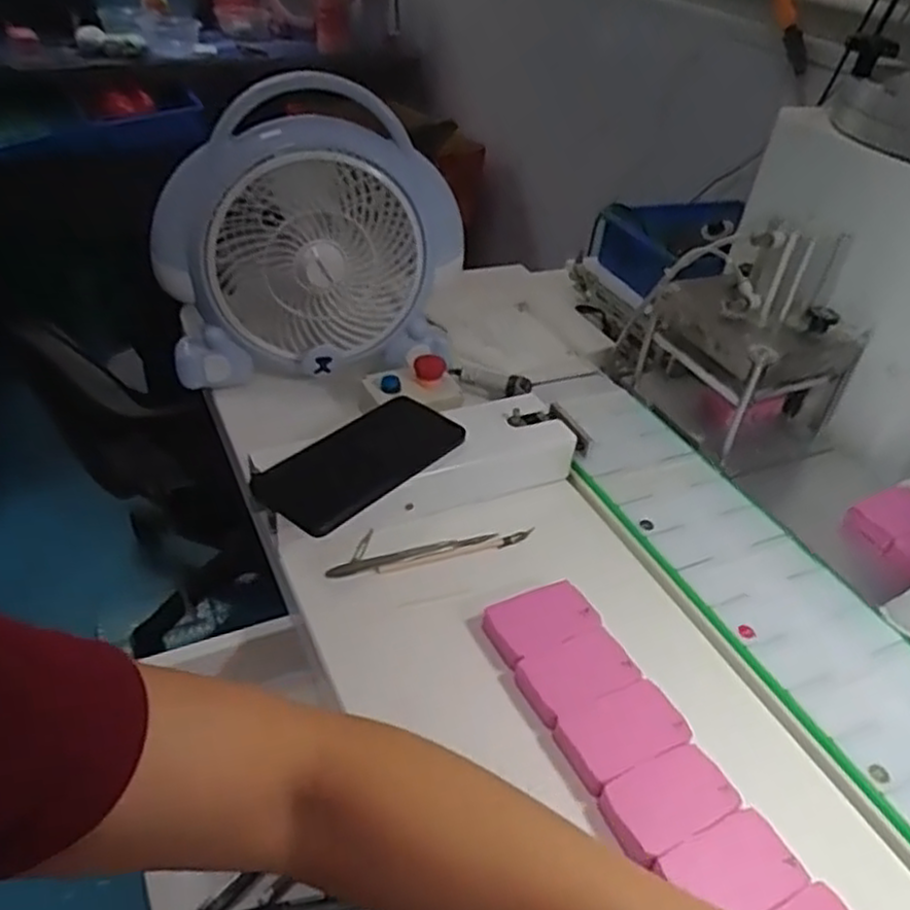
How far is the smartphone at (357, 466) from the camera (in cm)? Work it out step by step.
Opposite edges: (272, 512), (449, 418)
Real size across the view ≈ 15.2 cm
Size in pixels = √((449 − 272)² + (512 − 418)²) = 200 px
Focal length ≈ 780 px
Depth = focal length × real size / size in pixels = 780 × 15.2 / 200 = 59.3 cm
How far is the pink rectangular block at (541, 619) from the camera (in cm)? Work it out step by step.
Opposite edges: (490, 642), (584, 596)
Real size across the view ≈ 7.1 cm
Size in pixels = √((584 − 490)² + (642 − 596)²) = 105 px
Depth = focal length × real size / size in pixels = 780 × 7.1 / 105 = 52.7 cm
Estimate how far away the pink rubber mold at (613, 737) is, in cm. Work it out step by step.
Opposite edges: (569, 763), (670, 702)
Real size across the view ≈ 7.1 cm
Size in pixels = √((670 − 569)² + (763 − 702)²) = 118 px
Depth = focal length × real size / size in pixels = 780 × 7.1 / 118 = 46.9 cm
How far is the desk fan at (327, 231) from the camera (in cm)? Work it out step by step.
Opposite edges: (306, 71), (306, 376)
Real size across the view ≈ 27.5 cm
Size in pixels = 376 − 71 = 305 px
Depth = focal length × real size / size in pixels = 780 × 27.5 / 305 = 70.3 cm
